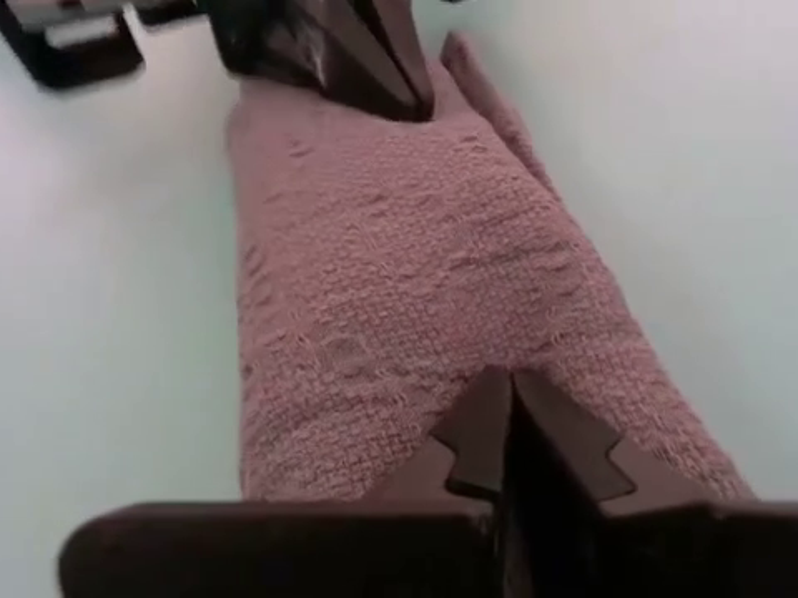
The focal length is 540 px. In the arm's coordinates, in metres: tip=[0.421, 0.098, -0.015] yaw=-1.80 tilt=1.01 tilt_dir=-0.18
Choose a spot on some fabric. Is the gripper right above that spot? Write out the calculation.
Fabric: pixel (424, 274)
Spot straight below the gripper: (505, 391)
Error right in the image: about -0.016 m
Error up in the image: about 0.020 m
Image right, in the arm's axes = (cos(yaw), sin(yaw)) = (cos(-1.80), sin(-1.80)) = (-0.227, -0.974)
Image up, in the arm's axes = (-sin(yaw), cos(yaw)) = (0.974, -0.227)
Move = error right * image right + error up * image up = -0.016 * (-0.227, -0.974) + 0.020 * (0.974, -0.227) = (0.023, 0.011) m
Target = tip + move = (0.421, 0.098) + (0.023, 0.011) = (0.444, 0.109) m
Distance to move = sqrt(0.023^2 + 0.011^2) = 0.025 m
Lined up (within 0.02 m)? 0.025 >= 0.02, so no
